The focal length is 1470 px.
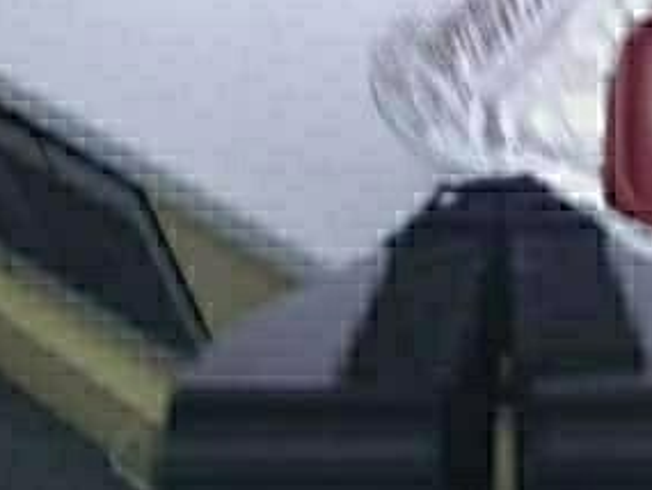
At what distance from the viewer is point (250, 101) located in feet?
2.631

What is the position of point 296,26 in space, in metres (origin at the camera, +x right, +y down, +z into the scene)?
(-0.017, -0.123, 0.829)

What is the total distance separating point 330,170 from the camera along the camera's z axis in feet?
2.502

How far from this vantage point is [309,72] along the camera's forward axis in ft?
2.646

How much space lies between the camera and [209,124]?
0.798 m

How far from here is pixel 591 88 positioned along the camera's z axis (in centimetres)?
75.9

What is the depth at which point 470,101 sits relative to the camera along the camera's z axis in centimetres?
77.2

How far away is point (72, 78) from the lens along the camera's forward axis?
841mm

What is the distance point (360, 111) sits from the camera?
782mm

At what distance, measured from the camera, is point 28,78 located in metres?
0.850
